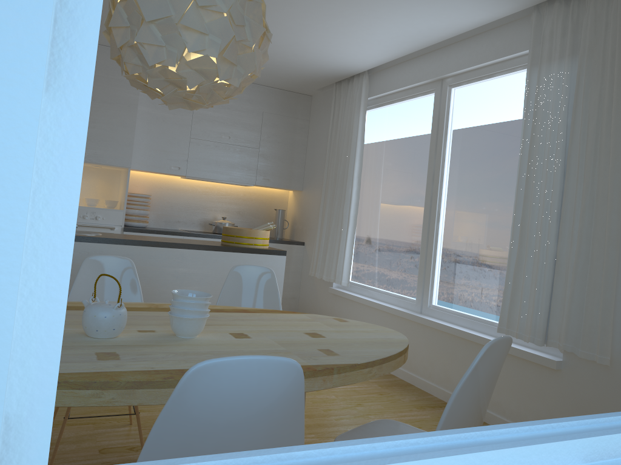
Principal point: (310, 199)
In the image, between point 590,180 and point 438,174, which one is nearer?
point 590,180

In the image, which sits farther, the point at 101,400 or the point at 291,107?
the point at 291,107

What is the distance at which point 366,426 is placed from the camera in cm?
195

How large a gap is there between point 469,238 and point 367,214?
1.42m

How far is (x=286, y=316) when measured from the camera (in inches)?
102

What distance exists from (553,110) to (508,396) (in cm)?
180

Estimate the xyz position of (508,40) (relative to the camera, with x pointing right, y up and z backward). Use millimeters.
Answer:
(1367, 1091, -3706)

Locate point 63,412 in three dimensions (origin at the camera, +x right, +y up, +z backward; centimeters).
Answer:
(-137, -119, -298)

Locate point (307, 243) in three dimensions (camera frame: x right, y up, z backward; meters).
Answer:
(-0.04, -0.52, -6.15)

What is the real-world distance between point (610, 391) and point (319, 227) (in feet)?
11.1

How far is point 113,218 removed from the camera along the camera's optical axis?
529 cm

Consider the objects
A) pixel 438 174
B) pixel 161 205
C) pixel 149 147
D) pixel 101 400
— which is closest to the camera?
pixel 101 400

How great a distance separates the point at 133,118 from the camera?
5356mm

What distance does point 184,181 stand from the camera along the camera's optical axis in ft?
20.2

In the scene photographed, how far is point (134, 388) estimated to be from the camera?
1421mm

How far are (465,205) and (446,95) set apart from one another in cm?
93

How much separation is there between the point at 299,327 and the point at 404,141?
286 cm

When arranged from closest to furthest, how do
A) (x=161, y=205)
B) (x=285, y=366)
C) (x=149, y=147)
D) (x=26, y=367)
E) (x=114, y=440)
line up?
1. (x=26, y=367)
2. (x=285, y=366)
3. (x=114, y=440)
4. (x=149, y=147)
5. (x=161, y=205)

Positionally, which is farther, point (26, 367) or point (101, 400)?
point (101, 400)

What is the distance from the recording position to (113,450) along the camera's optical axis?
259 centimetres

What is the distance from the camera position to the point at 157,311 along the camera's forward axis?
2.39 m

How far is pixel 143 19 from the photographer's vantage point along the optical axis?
186 centimetres

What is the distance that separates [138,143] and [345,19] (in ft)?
8.90
